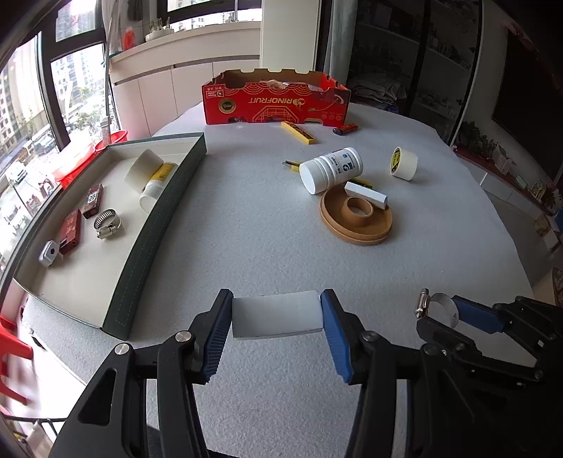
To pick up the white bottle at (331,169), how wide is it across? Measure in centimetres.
3.6 centimetres
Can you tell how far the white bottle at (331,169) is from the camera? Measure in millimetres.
225 millimetres
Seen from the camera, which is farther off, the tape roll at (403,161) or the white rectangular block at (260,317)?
The tape roll
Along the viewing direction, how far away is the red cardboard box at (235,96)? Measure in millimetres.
343 millimetres
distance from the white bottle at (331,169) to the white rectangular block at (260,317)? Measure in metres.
0.180 metres
